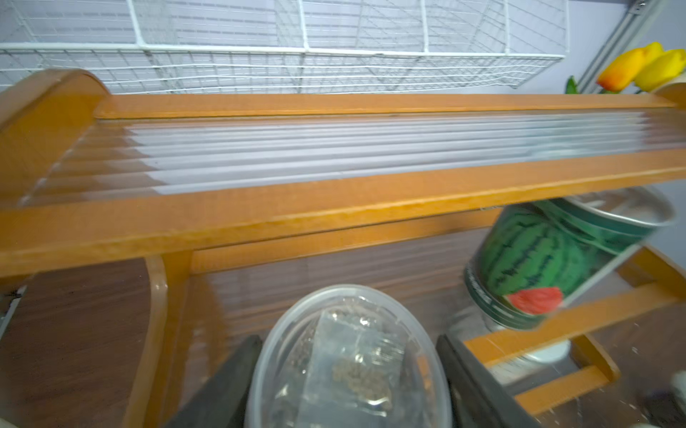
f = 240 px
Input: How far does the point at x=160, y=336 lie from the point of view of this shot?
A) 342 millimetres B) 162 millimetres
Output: B
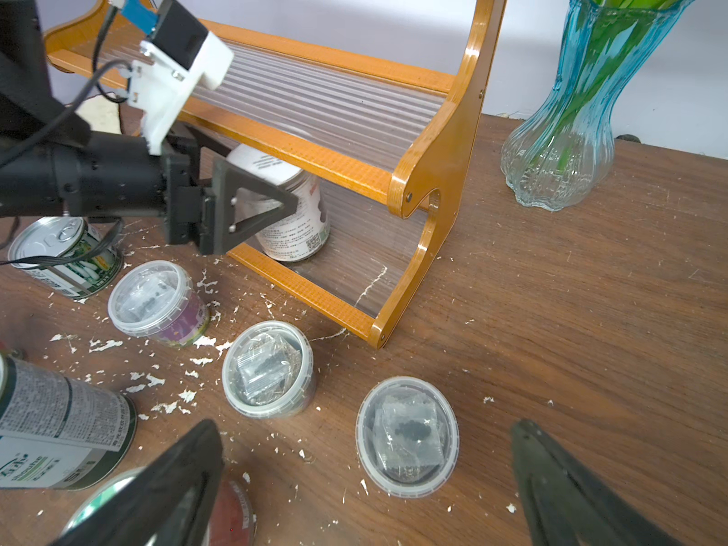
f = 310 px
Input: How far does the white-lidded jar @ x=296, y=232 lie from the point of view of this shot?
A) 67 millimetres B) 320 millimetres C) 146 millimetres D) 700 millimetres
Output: B
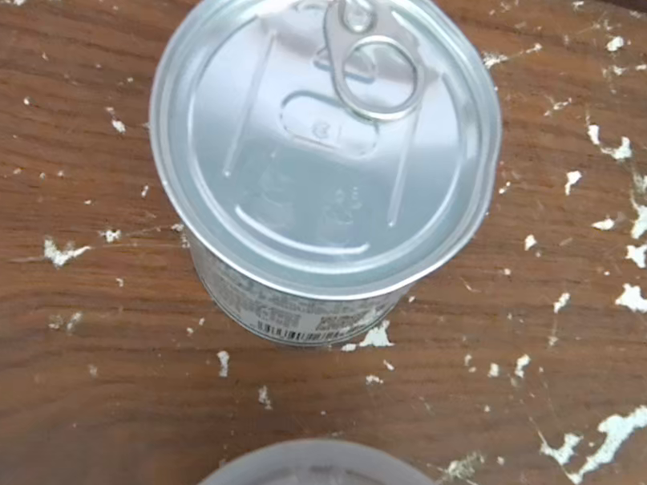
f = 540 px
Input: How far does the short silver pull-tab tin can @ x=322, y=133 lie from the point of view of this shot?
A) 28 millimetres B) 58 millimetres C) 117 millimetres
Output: C
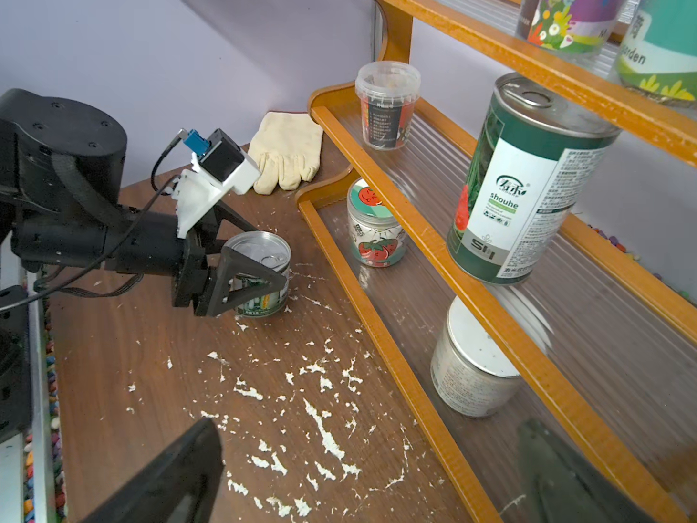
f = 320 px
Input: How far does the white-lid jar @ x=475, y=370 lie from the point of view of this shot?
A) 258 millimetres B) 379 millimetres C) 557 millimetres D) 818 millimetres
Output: A
